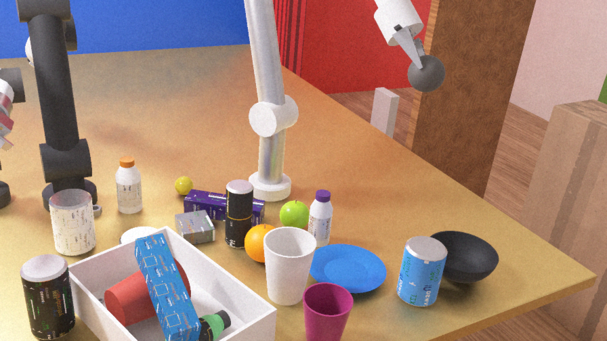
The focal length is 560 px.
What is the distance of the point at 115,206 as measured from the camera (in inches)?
48.43

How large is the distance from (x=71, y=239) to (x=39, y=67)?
0.34 metres

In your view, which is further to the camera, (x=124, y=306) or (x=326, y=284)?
(x=326, y=284)

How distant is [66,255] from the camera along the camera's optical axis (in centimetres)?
106.1

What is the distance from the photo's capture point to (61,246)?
105.3cm

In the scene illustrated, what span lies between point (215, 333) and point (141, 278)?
147 millimetres

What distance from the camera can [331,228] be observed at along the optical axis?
122.4 centimetres

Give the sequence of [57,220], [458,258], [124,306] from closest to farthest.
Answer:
[124,306] → [57,220] → [458,258]

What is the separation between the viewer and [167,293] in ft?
2.77

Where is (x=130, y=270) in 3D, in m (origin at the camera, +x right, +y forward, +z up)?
(-0.314, 1.018, -0.181)

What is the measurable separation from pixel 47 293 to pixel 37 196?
0.47 m

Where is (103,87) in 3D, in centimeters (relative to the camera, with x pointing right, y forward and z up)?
(-66.3, 186.6, 27.6)

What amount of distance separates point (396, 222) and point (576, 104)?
1036mm

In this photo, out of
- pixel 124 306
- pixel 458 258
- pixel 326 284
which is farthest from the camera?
pixel 458 258

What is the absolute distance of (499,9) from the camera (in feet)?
6.32

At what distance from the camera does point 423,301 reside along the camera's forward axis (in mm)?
1007

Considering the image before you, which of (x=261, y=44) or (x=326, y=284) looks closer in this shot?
(x=326, y=284)

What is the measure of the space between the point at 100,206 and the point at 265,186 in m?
0.36

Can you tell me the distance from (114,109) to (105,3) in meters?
0.63

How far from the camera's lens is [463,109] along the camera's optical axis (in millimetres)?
2062

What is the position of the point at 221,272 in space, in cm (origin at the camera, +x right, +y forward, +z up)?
(-13.7, 94.6, -17.2)

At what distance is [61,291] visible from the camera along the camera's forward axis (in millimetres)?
848

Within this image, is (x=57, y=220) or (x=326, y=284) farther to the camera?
(x=57, y=220)
